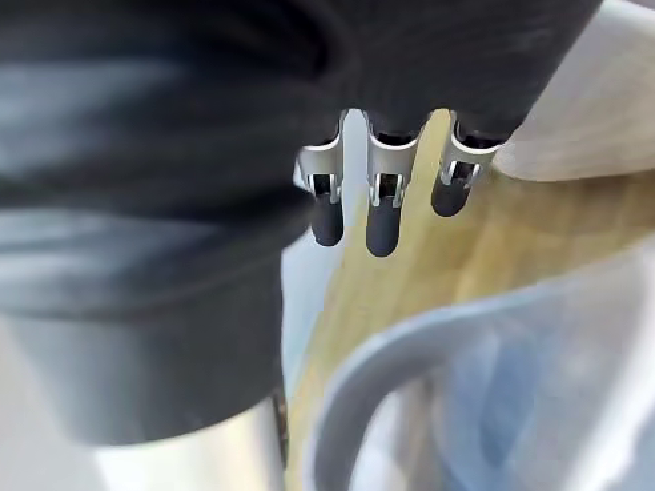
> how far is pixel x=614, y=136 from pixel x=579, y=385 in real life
About 0.071 m.
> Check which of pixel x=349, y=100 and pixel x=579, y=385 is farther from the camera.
Pixel x=579, y=385.
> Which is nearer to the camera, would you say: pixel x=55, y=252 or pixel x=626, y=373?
Pixel x=55, y=252.
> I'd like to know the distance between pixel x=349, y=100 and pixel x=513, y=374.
About 0.079 m.
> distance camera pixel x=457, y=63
About 0.063 m.
